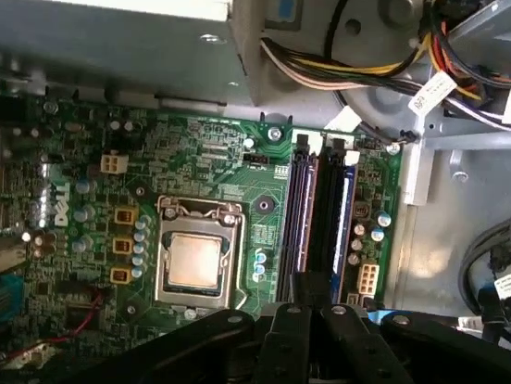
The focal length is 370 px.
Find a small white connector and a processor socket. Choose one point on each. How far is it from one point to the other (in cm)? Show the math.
Small white connector: at (368, 271), depth ≈ 21.8 cm
Processor socket: at (202, 234), depth ≈ 22.0 cm
Difference across the image ≈ 10.2 cm
Depth difference = 22.0 − 21.8 = 0.2 cm
Total distance = √(difference across the image² + depth difference²) = √(10.2² + 0.2²) = 10.2 cm
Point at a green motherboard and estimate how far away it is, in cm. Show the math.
Location: (91, 178)
Edges: (24, 246), (280, 267)
Size in the image = √((280 − 24)² + (267 − 246)²) = 257 px
Real size ≈ 15.7 cm
Distance from the camera = focal length × real size ÷ size in the image = 370 × 15.7 ÷ 257 = 22.6 cm
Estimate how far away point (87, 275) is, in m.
0.225
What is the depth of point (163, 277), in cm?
22.1
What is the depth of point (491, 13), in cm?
14.6
